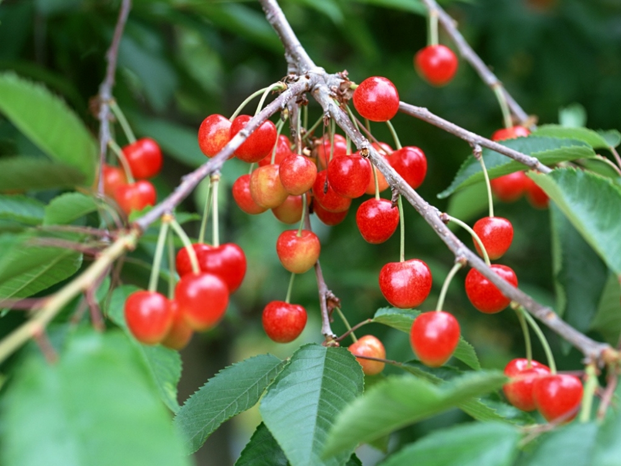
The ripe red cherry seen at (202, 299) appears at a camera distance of 13.8 inches.
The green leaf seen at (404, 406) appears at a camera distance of 13.1 inches.
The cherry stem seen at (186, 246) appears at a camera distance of 13.9 inches.
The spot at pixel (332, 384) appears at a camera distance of 16.5 inches.
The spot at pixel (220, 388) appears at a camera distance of 17.4 inches.
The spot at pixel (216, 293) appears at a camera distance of 13.9 inches.
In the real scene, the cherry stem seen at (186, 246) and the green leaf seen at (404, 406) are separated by 3.9 inches, point to point.
